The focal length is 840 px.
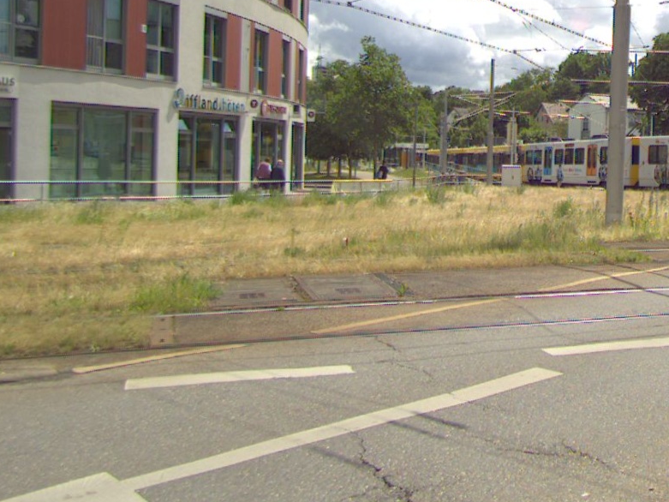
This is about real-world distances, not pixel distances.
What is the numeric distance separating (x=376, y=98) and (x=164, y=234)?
101 feet

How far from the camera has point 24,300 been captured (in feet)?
30.2

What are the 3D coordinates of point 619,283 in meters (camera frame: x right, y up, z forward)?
(3.33, -0.40, 9.58)

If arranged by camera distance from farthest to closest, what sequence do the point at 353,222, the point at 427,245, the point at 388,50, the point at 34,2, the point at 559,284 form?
1. the point at 388,50
2. the point at 34,2
3. the point at 353,222
4. the point at 427,245
5. the point at 559,284

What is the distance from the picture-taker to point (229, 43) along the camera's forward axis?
115ft

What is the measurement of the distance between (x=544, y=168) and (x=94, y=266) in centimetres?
5527

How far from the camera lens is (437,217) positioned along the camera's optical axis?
58.3 feet

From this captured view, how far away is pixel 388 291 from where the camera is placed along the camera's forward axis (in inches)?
365

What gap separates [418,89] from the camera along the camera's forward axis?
46.3m

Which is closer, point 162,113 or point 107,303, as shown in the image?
point 107,303

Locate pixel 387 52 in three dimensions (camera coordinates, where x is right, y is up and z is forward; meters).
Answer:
(2.88, 10.46, 46.35)

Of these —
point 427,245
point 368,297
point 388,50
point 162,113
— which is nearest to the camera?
point 368,297

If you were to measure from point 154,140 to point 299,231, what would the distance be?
698 inches

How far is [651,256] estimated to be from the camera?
38.4 ft

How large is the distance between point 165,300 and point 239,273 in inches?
71.9

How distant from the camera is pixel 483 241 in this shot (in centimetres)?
1347

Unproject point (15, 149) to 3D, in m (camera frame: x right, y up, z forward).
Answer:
(-9.01, 2.95, 27.24)

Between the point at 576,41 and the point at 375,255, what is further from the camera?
the point at 576,41

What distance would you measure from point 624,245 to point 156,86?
2228 cm

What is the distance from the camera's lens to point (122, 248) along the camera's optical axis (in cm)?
1315

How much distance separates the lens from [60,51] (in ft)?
91.9

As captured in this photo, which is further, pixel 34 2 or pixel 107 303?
pixel 34 2

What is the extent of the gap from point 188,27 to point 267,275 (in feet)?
78.7
